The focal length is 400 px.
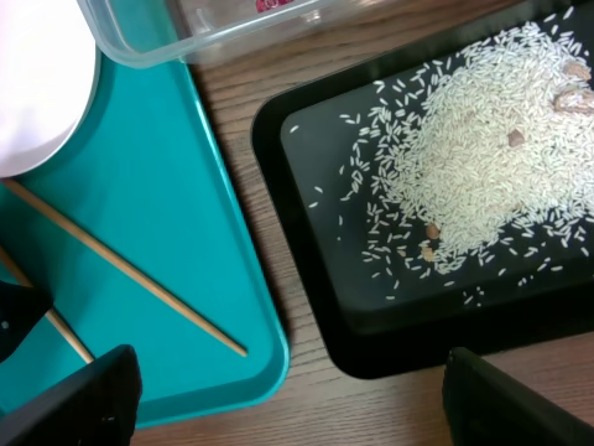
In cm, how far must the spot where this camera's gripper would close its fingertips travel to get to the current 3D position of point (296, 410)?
25.2

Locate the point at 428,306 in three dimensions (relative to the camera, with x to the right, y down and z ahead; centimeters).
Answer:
(9.2, 5.9, 28.4)

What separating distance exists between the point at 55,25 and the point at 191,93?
0.348 ft

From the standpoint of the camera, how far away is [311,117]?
0.26 meters

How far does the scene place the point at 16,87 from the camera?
276 millimetres

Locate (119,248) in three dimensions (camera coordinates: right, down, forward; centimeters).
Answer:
(-13.5, 1.9, 30.2)

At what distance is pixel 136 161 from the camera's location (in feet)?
0.93

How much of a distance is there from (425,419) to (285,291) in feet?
0.48

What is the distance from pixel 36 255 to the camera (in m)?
0.31

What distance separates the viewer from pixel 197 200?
28.5cm

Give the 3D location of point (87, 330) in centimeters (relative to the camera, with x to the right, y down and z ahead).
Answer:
(-17.2, 8.8, 32.5)

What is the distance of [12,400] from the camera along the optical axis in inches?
14.01

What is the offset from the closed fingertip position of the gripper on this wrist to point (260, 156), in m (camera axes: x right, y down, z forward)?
(-0.022, -0.078, 0.167)

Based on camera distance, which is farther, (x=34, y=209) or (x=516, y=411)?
(x=34, y=209)

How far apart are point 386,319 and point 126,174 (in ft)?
0.70

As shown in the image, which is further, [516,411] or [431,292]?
[431,292]

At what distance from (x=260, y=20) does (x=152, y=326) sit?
24.6 cm

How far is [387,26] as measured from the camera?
9.62 inches

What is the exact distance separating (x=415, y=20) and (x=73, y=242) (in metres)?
0.29

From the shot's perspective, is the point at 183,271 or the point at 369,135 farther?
the point at 183,271

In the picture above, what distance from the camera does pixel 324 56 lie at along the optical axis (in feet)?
0.83

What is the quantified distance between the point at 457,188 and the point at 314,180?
3.62 inches

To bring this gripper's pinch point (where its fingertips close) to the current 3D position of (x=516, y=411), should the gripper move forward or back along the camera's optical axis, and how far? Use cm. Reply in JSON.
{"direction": "back", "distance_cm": 2.9}

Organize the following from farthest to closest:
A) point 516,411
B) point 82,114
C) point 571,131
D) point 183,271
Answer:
point 183,271 → point 82,114 → point 571,131 → point 516,411

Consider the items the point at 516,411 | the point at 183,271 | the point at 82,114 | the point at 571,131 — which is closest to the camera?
the point at 516,411

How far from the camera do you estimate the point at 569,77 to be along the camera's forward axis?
0.23 m

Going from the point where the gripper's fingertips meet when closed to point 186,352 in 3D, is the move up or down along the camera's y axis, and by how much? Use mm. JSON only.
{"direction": "down", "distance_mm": 68}
